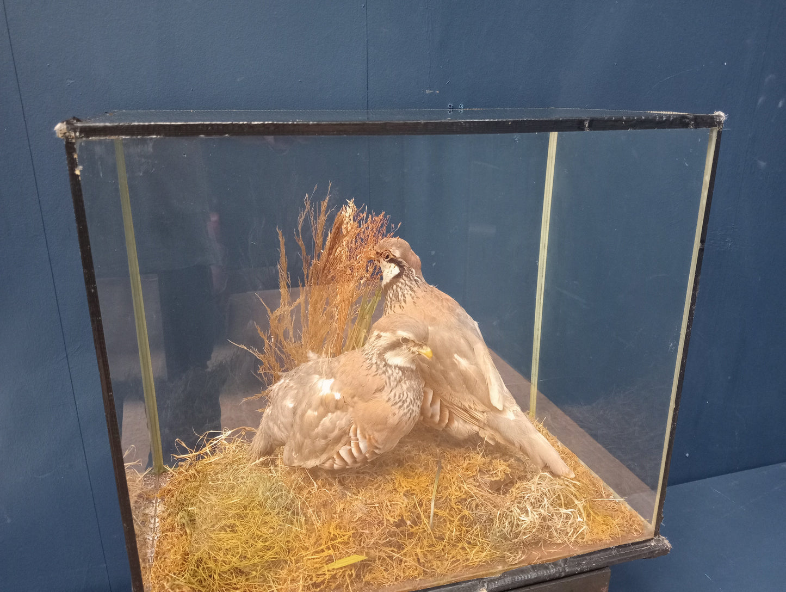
Q1. how far is the black frame edge at (392,127) from the glass display case at (481,240) in real life
A1. 17.1 cm

Q2. camera to the black frame edge at (392,127) distance pls
A2. 63.9 cm

Q3. how far away is the glass seam strip at (686,307) from the camera in this shot
A3. 76.3 cm

Q4. How far is the glass display case at (481,240) from me, looking through this camera?
A4. 75.8 cm

